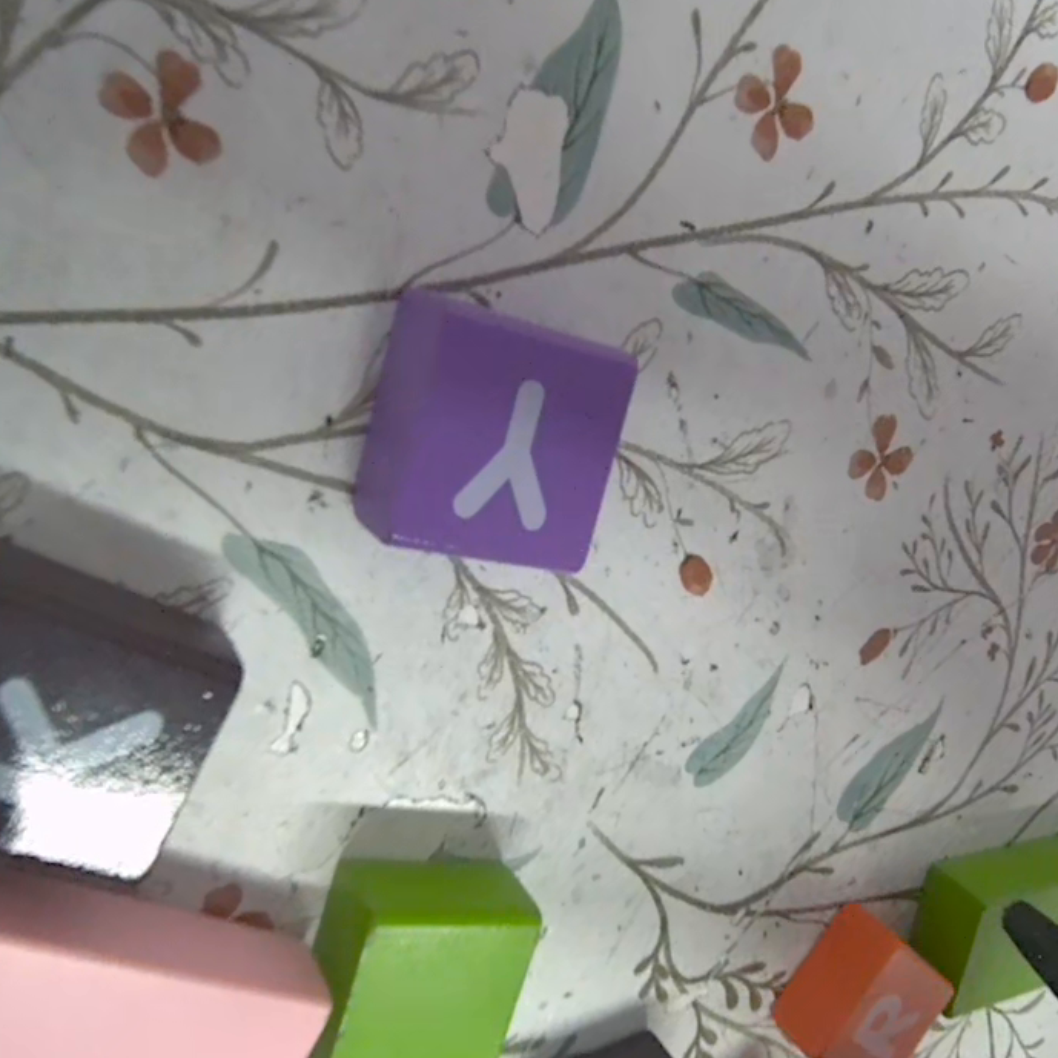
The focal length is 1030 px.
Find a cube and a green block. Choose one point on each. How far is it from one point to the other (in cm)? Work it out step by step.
Cube: pixel (72, 697), depth ≈ 11.5 cm
Green block: pixel (430, 928), depth ≈ 14.9 cm
Offset across the image ≈ 5.0 cm
Depth offset = 14.9 − 11.5 = 3.4 cm
Distance = √(offset across the image² + depth offset²) = √(5.0² + 3.4²) = 6.0 cm
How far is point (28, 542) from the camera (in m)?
0.122
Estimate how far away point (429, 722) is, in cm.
15.6
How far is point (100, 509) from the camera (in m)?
0.125
